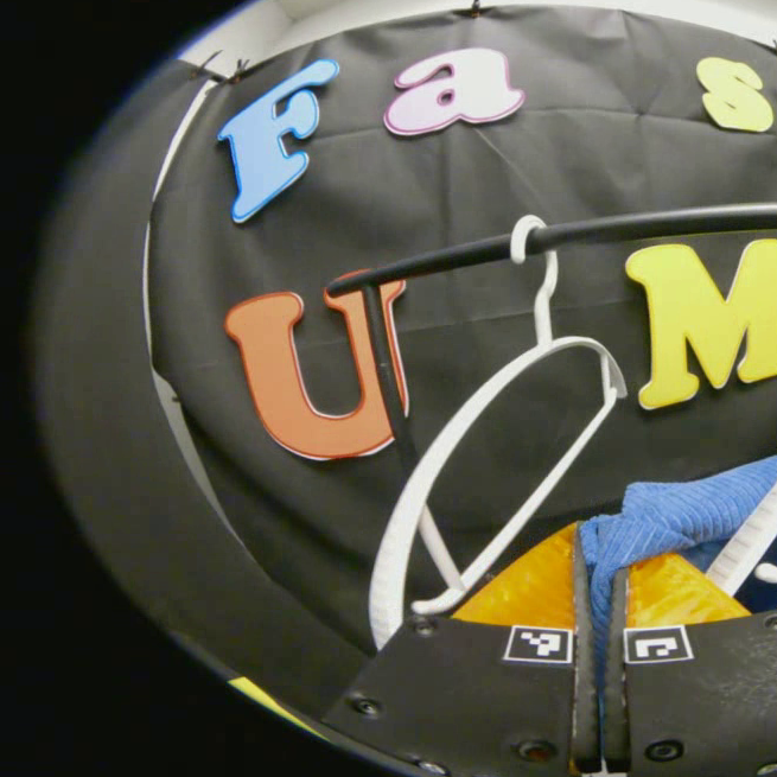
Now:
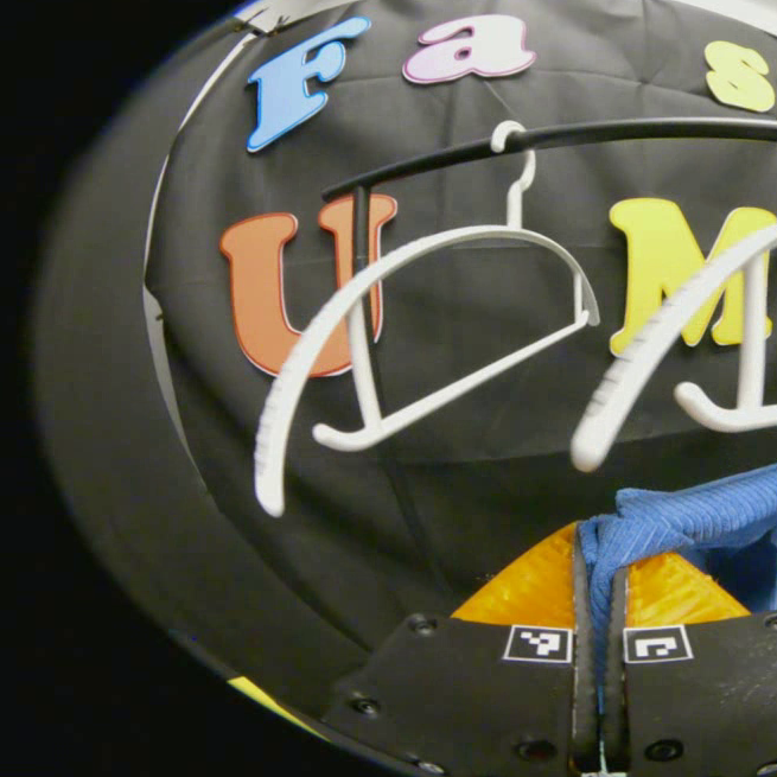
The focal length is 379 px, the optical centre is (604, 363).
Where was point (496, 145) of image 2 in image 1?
[516, 251]
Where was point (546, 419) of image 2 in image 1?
[584, 474]
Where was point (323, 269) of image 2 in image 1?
[338, 351]
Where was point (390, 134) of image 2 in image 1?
[384, 196]
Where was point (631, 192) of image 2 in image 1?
[644, 238]
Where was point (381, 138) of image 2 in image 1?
[374, 201]
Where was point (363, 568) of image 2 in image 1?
hidden
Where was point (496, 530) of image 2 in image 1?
hidden
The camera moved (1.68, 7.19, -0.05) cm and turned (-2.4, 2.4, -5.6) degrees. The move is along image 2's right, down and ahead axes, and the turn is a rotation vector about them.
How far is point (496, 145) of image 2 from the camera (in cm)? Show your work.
Same point in image 1: (516, 251)
Lens distortion: too large to triangulate
Depth ~ 19.9 cm
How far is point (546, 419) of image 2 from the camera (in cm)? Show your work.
Same point in image 1: (584, 474)
Lens distortion: too large to triangulate
Depth ~ 58.8 cm
